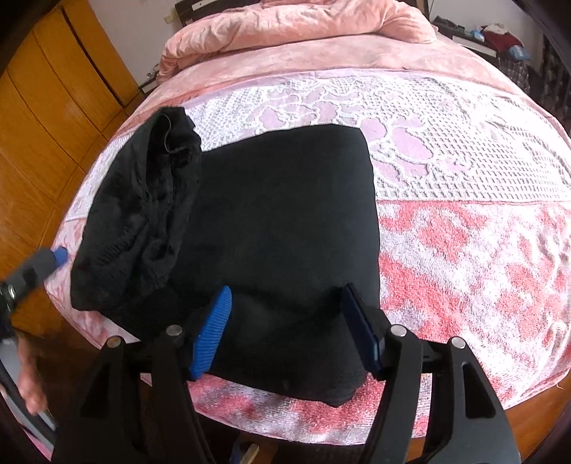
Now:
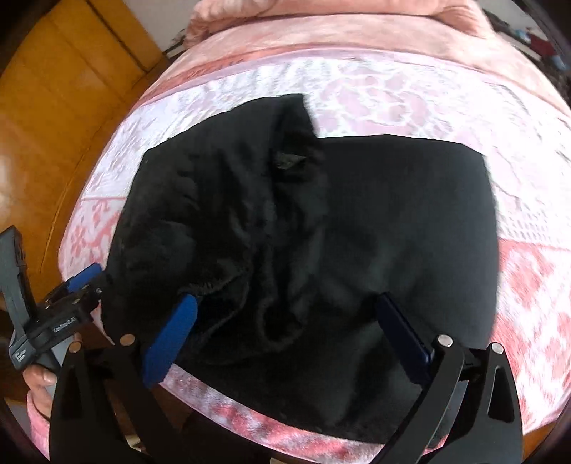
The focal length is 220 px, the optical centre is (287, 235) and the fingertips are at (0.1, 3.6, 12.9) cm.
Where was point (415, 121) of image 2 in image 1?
[322, 122]
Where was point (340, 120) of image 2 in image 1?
[257, 133]
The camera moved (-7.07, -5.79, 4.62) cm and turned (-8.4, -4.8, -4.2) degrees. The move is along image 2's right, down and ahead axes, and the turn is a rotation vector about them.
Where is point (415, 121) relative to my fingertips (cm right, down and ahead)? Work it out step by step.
Same point in image 1: (322, 122)
Lens distortion: too large to triangulate
Depth ≈ 20.9 cm
Right of the camera ≈ 15.8 cm
Down from the camera ≈ -14.1 cm
From the fingertips = (right, down, depth) - fingertips = (15.8, -14.1, 20.9) - (0.1, 3.6, 12.9) = (15.7, -17.7, 8.0) cm
Would the fingertips close on that exact spot? no
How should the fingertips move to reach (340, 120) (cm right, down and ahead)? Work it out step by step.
Same point in image 1: (257, 133)
Lens distortion: too large to triangulate
Depth ≈ 23.6 cm
Right of the camera ≈ 6.4 cm
Down from the camera ≈ -14.0 cm
From the fingertips = (right, down, depth) - fingertips = (6.4, -14.0, 23.6) - (0.1, 3.6, 12.9) = (6.3, -17.6, 10.7) cm
Would the fingertips close on that exact spot? no
